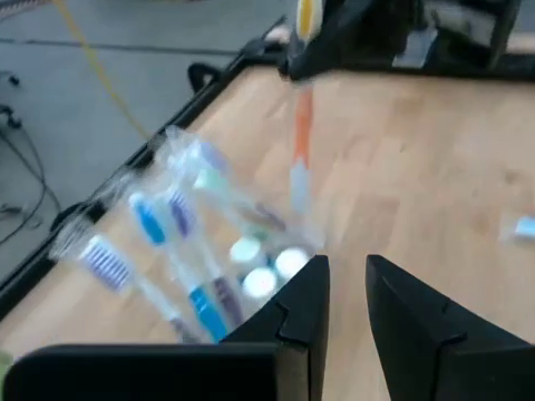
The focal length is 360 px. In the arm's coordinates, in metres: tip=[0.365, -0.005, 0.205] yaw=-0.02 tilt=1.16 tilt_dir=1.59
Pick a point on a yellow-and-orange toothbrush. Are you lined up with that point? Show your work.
Yellow-and-orange toothbrush: at (309, 17)
Going straight down, the gripper lands: below the picture
Error right in the picture ≈ -0.009 m
Error up in the picture ≈ 0.147 m
Picture right, in the arm's axes = (cos(yaw), sin(yaw)) = (cos(-0.02), sin(-0.02)) = (1.000, -0.020)
Picture up, in the arm's axes = (-sin(yaw), cos(yaw)) = (0.020, 1.000)
Move = error right × picture right + error up × picture up = -0.009 × (1.000, -0.020) + 0.147 × (0.020, 1.000) = (-0.006, 0.147) m
Goal = tip + move = (0.365, -0.005) + (-0.006, 0.147) = (0.359, 0.142) m
Length of the move = √((-0.006)² + 0.147²) = 0.147 m
Lined up (within 0.02 m)? 0.147 ≥ 0.02, so no
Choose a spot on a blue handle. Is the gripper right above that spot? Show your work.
Blue handle: at (207, 312)
Going straight down, the gripper lands: below the picture
Error right in the picture ≈ -0.083 m
Error up in the picture ≈ 0.049 m
Picture right, in the arm's axes = (cos(yaw), sin(yaw)) = (cos(-0.02), sin(-0.02)) = (1.000, -0.020)
Picture up, in the arm's axes = (-sin(yaw), cos(yaw)) = (0.020, 1.000)
Move = error right × picture right + error up × picture up = -0.083 × (1.000, -0.020) + 0.049 × (0.020, 1.000) = (-0.082, 0.051) m
Goal = tip + move = (0.365, -0.005) + (-0.082, 0.051) = (0.283, 0.046) m
Length of the move = √((-0.082)² + 0.051²) = 0.097 m
Lined up (within 0.02 m)? 0.097 ≥ 0.02, so no
